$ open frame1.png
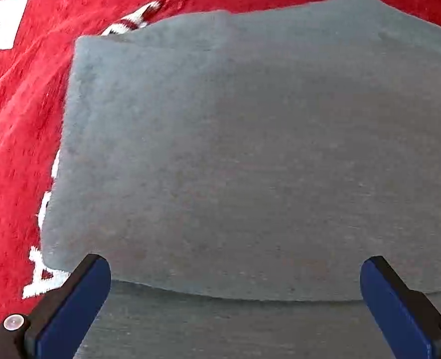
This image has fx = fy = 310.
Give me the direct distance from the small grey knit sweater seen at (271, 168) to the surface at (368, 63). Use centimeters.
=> ~10.4 centimetres
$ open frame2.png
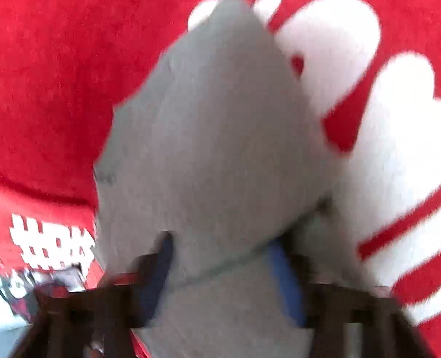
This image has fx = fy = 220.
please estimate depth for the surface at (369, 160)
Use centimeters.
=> ~8.6 centimetres
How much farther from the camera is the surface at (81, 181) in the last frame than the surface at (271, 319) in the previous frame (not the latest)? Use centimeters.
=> 21.2 centimetres
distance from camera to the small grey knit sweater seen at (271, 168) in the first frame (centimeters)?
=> ~14.9 centimetres
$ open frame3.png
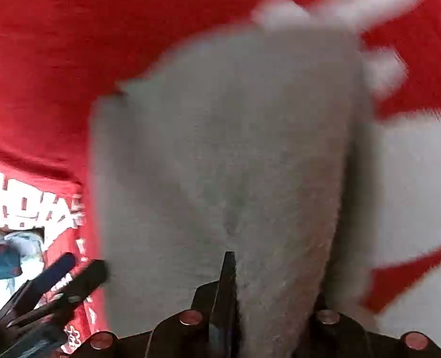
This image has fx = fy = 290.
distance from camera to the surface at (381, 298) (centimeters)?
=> ~12.6 centimetres
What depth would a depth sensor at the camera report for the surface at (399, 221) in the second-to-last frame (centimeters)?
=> ~7.6 centimetres
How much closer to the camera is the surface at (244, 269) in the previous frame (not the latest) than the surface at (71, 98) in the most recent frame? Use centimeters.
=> 16.0 centimetres
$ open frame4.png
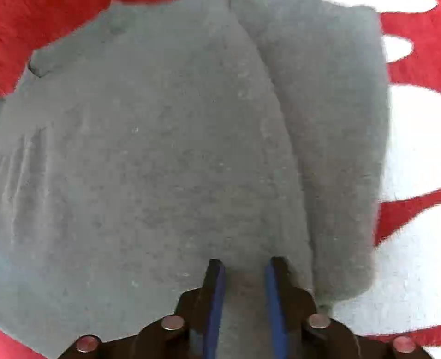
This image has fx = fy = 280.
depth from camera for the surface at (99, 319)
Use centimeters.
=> ~14.6 centimetres
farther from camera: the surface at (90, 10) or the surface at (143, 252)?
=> the surface at (90, 10)
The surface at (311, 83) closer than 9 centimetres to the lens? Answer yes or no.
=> no
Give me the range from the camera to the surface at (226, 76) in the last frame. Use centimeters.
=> ~15.4 centimetres
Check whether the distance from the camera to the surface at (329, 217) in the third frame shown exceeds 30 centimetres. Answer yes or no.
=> no
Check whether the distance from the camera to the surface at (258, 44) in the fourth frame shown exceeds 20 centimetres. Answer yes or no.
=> no
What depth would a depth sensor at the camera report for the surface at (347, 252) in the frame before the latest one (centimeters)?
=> ~13.4 centimetres
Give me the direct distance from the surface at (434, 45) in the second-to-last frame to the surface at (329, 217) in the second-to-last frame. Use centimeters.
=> ~10.9 centimetres
